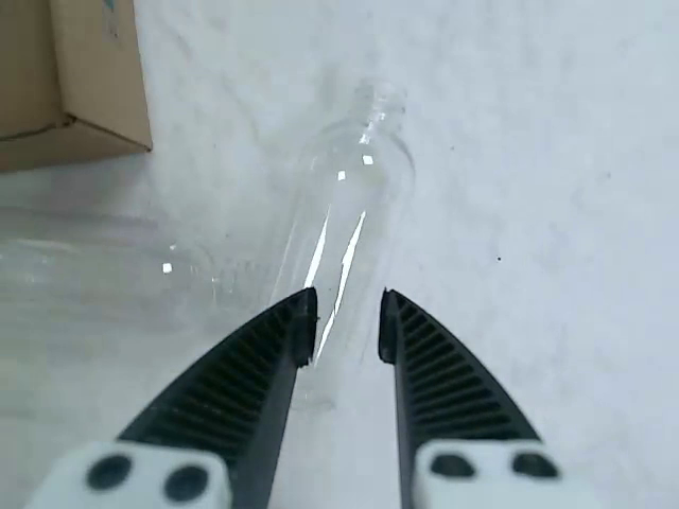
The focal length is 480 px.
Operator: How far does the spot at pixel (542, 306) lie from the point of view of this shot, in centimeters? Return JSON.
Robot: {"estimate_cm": 19}
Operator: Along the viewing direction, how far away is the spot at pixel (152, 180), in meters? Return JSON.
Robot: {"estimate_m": 0.20}
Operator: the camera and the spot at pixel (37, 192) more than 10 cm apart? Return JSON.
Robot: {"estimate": true}
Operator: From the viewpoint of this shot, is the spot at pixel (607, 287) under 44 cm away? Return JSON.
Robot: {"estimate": true}
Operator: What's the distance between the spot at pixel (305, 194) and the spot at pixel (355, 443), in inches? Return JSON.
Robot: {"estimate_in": 4}
